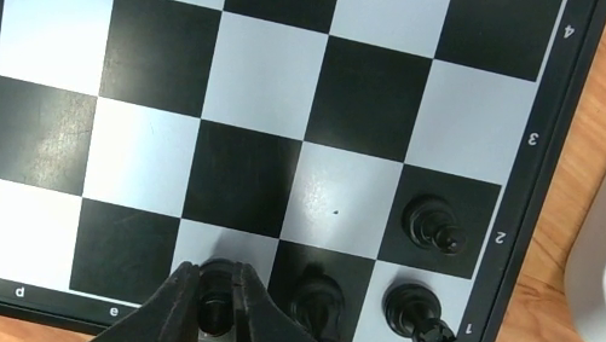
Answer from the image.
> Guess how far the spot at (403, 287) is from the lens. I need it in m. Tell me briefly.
Estimated at 0.170 meters.
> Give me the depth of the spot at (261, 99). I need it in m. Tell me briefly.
Around 0.157 meters.
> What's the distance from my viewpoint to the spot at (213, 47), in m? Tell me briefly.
Close to 0.154 meters.
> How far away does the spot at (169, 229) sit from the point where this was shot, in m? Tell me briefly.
I'd say 0.160 meters.
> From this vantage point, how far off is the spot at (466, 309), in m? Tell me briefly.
It's about 0.174 meters away.
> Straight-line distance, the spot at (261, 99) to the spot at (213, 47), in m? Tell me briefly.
Around 0.021 meters.
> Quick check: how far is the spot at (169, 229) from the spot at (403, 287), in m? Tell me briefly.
About 0.077 meters.
